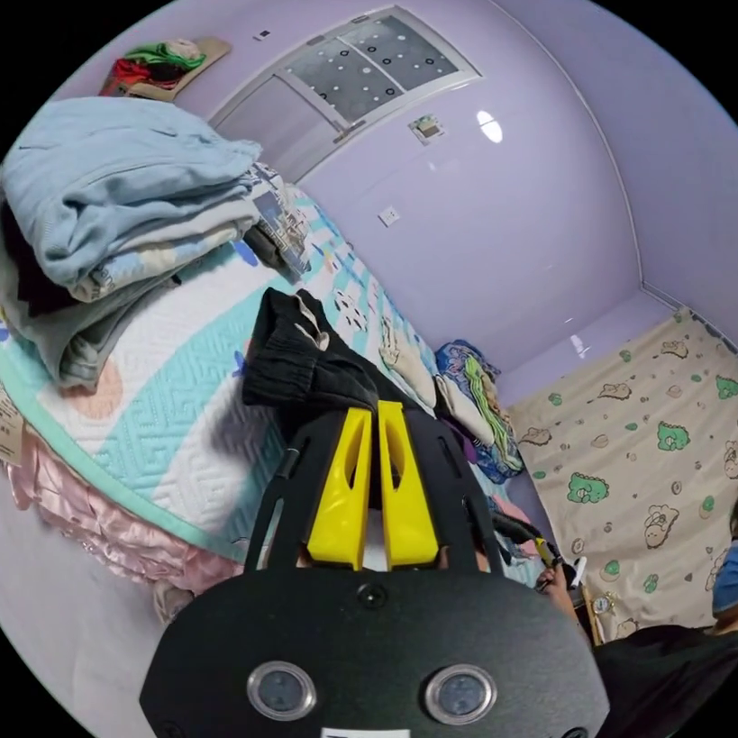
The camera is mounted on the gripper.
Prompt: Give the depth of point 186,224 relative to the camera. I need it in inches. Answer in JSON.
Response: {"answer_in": 10.1}

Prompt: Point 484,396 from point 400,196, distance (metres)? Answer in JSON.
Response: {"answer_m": 1.646}

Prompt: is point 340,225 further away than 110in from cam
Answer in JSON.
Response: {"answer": false}

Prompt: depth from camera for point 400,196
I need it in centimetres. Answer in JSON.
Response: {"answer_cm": 167.3}

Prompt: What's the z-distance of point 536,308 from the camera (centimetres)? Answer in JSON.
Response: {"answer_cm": 209.2}

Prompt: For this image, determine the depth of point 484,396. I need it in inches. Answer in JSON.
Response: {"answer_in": 72.7}

